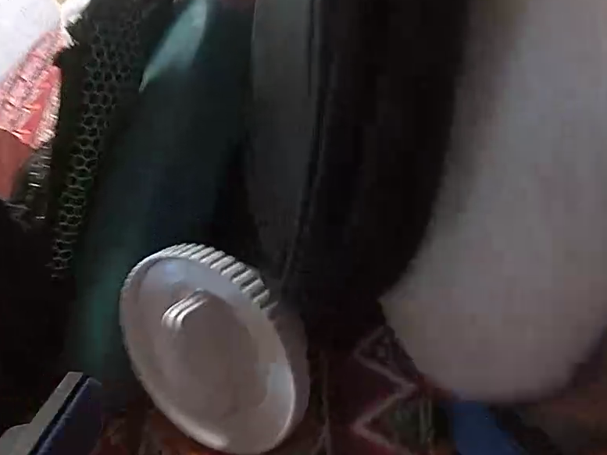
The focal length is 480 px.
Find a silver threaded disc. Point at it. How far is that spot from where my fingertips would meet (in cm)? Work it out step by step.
Where the fingertips would meet: at (272, 376), depth ≈ 12.9 cm
Silver threaded disc: at (215, 350), depth ≈ 11.9 cm
Ahead = object depth − fingertip depth = 11.9 − 12.9 = -1.0 cm
Right of the fingertips ≈ -1.5 cm
Down from the fingertips ≈ -0.9 cm
Distance = √(ahead² + right² + down²) = √((-1.0)² + (-1.5)² + (-0.9)²) = 2.0 cm
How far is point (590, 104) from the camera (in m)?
0.06
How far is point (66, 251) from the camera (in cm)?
14.9
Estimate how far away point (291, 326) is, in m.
0.11
